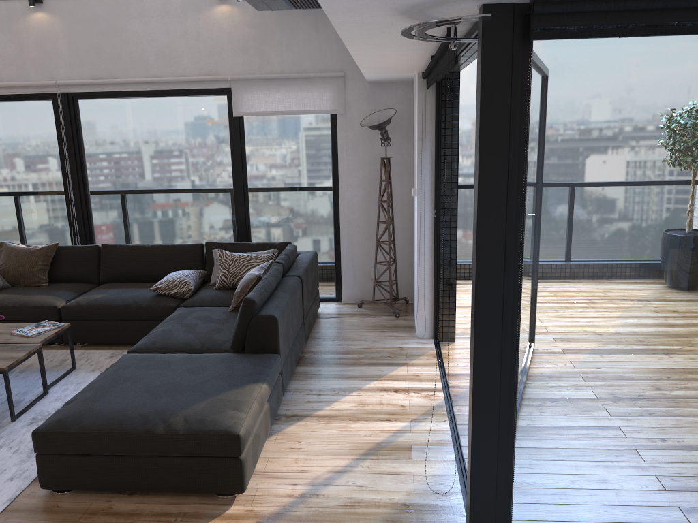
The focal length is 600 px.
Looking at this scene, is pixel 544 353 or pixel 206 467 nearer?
pixel 544 353

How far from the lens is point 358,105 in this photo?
5456 millimetres

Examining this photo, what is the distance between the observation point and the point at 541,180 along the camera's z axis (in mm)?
2051

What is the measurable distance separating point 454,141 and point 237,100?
214 cm

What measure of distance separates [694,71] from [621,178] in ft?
1.28

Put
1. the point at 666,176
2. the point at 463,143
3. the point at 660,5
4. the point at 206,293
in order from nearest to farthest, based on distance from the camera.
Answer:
1. the point at 660,5
2. the point at 666,176
3. the point at 206,293
4. the point at 463,143

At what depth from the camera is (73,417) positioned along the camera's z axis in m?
2.88

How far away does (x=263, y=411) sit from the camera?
10.6ft

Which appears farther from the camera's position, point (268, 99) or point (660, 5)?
point (268, 99)

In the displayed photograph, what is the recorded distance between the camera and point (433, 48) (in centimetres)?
301

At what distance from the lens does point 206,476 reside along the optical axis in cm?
279

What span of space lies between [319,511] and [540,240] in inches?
61.6

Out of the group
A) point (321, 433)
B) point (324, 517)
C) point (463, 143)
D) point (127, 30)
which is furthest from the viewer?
point (463, 143)

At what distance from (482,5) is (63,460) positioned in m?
2.63

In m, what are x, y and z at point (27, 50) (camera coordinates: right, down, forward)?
(-2.95, -2.02, 5.55)

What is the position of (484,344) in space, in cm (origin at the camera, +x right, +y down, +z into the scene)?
(48, 26, 216)

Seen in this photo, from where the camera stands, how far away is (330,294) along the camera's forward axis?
5981mm

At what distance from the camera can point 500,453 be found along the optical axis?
7.42ft

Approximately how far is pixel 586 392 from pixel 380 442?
4.53 ft

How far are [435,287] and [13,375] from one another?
3169mm

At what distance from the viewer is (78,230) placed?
19.5 feet

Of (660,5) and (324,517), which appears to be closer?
(660,5)

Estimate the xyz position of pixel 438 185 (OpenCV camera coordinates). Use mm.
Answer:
(681, -648, 4593)
